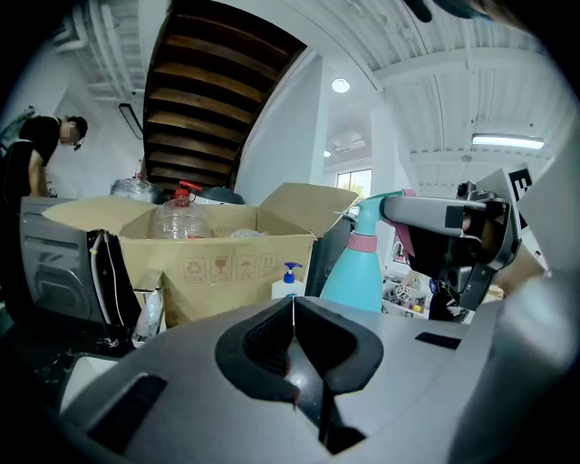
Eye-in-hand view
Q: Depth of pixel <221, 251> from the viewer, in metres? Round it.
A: About 0.28 m.
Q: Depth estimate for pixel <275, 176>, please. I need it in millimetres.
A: About 1056 mm.
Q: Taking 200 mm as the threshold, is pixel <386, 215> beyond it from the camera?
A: no
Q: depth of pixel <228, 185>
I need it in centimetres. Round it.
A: I'd say 204 cm.
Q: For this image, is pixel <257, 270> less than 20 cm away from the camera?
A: no
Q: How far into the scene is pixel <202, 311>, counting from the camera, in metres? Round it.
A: 0.29 m.
